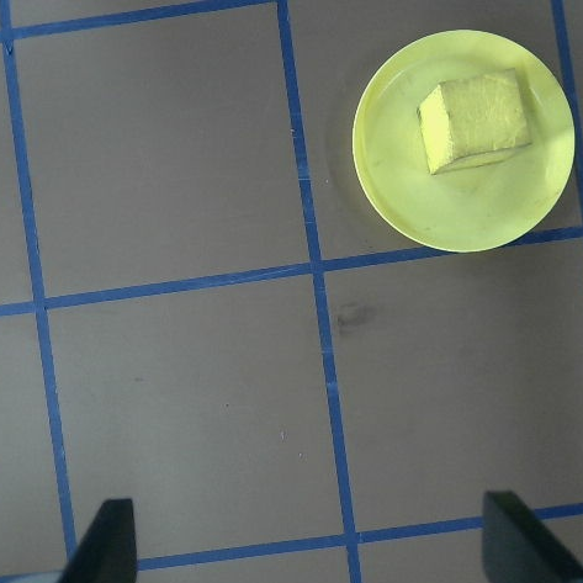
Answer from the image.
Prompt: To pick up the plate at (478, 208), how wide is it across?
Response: 18.7 cm

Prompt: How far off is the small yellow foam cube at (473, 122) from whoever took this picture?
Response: 44.8 cm

